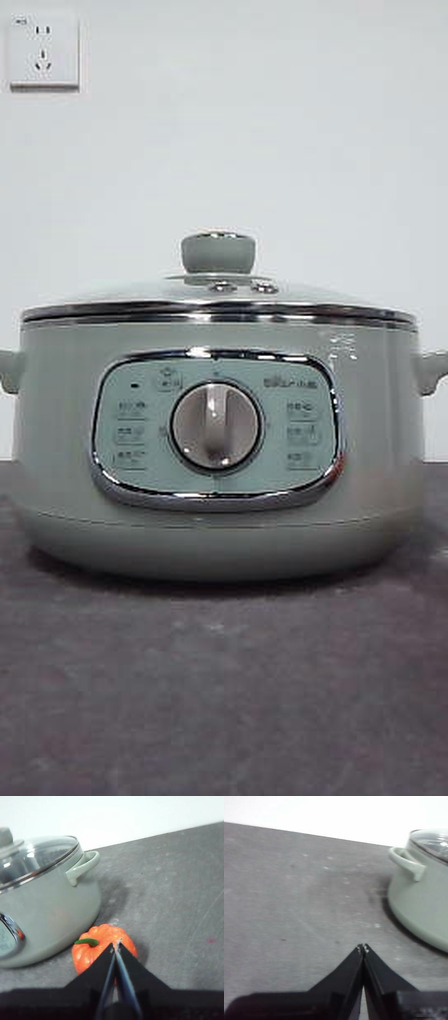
<question>Which way should I jog the tool to line it up with the pot near (443, 903), left or right? Format: JSON</question>
<answer>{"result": "right"}</answer>
<question>Please tell me the depth of the pot near (443, 903) as seen from the camera. Report lengths in metres. Format: JSON</question>
<answer>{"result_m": 0.289}</answer>
